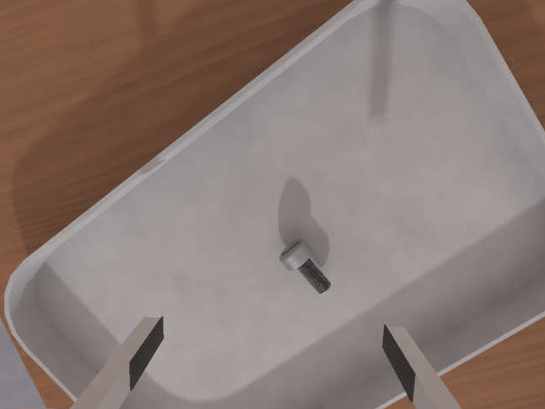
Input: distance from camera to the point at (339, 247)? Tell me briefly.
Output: The distance between the lens and the point at (339, 247) is 0.214 m.
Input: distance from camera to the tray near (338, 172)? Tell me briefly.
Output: The distance between the lens and the tray near (338, 172) is 0.204 m.
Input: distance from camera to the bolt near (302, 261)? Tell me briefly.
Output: The distance between the lens and the bolt near (302, 261) is 0.197 m.
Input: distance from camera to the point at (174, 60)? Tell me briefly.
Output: The distance between the lens and the point at (174, 60) is 0.196 m.
